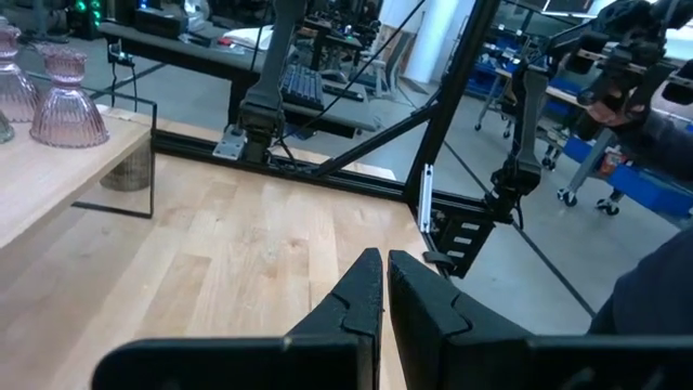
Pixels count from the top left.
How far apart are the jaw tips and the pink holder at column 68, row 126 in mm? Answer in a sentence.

The distance separating the pink holder at column 68, row 126 from the fingertips is 407 millimeters.

